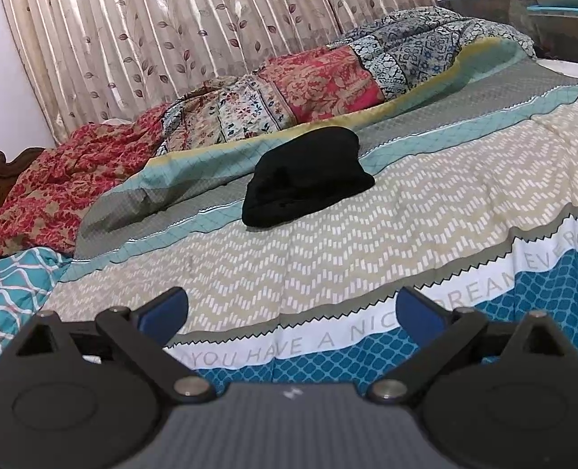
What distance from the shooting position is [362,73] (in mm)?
721

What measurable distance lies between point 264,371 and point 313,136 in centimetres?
42.2

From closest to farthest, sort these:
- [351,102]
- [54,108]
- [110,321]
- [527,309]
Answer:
[110,321]
[527,309]
[351,102]
[54,108]

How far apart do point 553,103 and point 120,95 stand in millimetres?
1549

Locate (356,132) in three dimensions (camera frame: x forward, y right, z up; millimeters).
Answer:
(652, 138, 207)

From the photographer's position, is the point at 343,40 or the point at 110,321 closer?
the point at 110,321

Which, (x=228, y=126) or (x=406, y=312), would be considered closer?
(x=406, y=312)

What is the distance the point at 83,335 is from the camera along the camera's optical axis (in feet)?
0.255

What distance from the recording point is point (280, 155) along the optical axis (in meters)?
0.558

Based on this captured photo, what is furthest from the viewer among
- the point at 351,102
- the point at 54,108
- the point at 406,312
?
the point at 54,108

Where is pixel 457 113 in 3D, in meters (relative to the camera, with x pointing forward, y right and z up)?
(0.562, 0.328, 0.231)

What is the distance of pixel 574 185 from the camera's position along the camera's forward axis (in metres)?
0.264

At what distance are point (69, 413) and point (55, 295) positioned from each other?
2.668 ft

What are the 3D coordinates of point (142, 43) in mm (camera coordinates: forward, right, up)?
(1159, -631, 802)

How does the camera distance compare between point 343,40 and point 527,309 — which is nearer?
point 527,309

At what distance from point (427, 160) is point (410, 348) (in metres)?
0.325

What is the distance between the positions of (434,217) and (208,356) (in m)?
0.287

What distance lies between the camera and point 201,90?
99.6 cm

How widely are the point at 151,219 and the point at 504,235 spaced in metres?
0.759

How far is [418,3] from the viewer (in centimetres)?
112.3

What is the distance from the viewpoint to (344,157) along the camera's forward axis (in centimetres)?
50.9

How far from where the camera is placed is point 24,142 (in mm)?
1111

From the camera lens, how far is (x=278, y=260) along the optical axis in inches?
17.18
